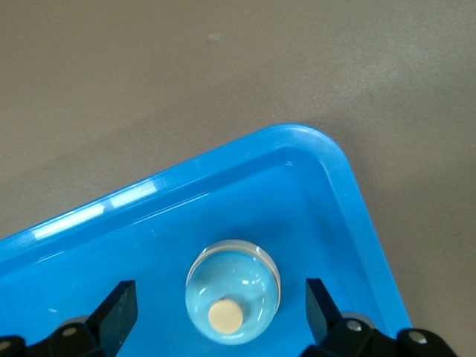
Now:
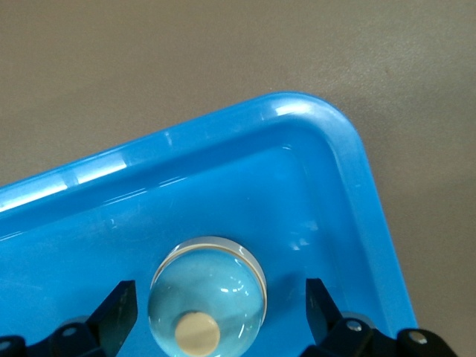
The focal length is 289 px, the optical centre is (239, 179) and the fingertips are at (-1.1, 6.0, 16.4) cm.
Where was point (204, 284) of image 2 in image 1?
[228, 278]
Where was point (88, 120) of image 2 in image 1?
[129, 151]
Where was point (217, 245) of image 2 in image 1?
[238, 246]
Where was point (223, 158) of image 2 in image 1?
[238, 176]
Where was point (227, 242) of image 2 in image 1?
[246, 244]
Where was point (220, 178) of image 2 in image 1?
[236, 191]
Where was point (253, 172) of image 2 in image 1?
[262, 185]
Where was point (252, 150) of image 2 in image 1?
[261, 168]
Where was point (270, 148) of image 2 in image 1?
[275, 166]
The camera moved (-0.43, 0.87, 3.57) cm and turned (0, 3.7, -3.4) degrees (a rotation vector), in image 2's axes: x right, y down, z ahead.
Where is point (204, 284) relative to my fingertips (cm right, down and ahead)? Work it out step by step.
In image 1: (228, 278)
Lens distortion: small
With the camera's turn undone = (228, 278) rotated by (0, -3.7, 3.4) degrees = (203, 277)
Shift in y = 277 - 284 = -7 px, too small to triangulate
Depth by eye ~ 13.1 cm
Right of the camera = (x - centre x) * depth / focal length = (204 - 239) * 13.1 / 289 = -1.6 cm
Down from the camera = (y - centre y) * depth / focal length = (284 - 179) * 13.1 / 289 = 4.8 cm
Offset = (right, down, depth) - fingertips = (-1.6, 4.8, 13.1) - (-1.1, 6.0, 16.4) = (-0.5, -1.2, -3.3) cm
Would closing now pinch that exact spot? maybe
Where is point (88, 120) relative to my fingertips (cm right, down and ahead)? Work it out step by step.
In image 1: (129, 151)
Lens distortion: small
With the camera's turn undone = (129, 151) rotated by (0, -3.7, 3.4) degrees = (109, 143)
Shift in y = 143 - 120 = 23 px
Pixels from centre = 143 - 179 = -36 px
Depth = (focal length * move down - pixels from centre * move ahead) / shift = (289 * 0.87 - (-36) * 3.57) / 23 = (251.43 - (-128.52)) / 23 = 379.95 / 23 = 16.5 cm
Right of the camera = (x - centre x) * depth / focal length = (88 - 239) * 16.5 / 289 = -8.6 cm
Down from the camera = (y - centre y) * depth / focal length = (120 - 179) * 16.5 / 289 = -3.4 cm
Offset = (right, down, depth) - fingertips = (-8.6, -3.4, 16.5) - (-1.1, 6.0, 16.4) = (-7.5, -9.4, 0.1) cm
Would closing now pinch that exact spot? no
